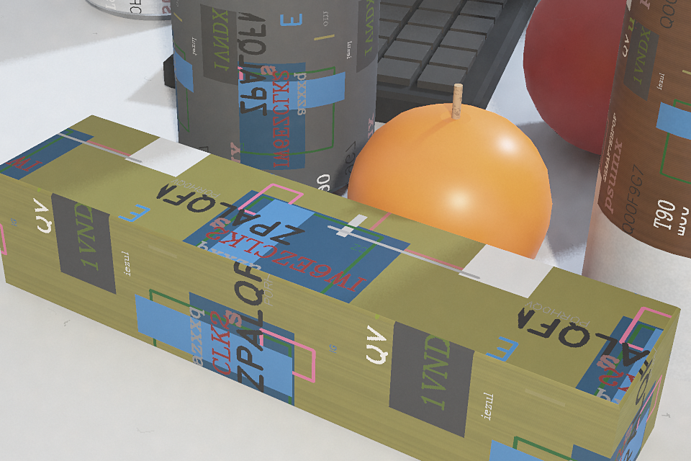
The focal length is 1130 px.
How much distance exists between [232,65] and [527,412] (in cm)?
15.8

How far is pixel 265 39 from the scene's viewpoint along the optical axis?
1.160ft

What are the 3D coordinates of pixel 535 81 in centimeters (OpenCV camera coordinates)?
(6.9, -5.4, 40.9)

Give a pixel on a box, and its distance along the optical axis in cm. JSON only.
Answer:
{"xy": [335, 302], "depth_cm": 27.7}

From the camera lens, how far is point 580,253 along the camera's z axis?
0.371 meters

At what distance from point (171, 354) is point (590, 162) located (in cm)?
18.5

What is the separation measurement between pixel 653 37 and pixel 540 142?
0.158m

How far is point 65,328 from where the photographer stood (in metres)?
0.330

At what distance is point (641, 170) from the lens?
29.5 centimetres

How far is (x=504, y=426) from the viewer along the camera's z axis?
26.6 centimetres

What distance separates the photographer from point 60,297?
336mm

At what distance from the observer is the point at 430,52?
470 mm

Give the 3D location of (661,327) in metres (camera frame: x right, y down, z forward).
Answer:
(0.076, 0.023, 0.271)

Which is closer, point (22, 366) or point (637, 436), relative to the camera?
point (637, 436)

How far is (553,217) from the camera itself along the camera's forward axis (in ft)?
1.279

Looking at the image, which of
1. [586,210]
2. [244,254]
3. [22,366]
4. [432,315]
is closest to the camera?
[432,315]

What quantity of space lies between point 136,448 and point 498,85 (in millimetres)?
253

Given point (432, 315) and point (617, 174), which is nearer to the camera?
point (432, 315)
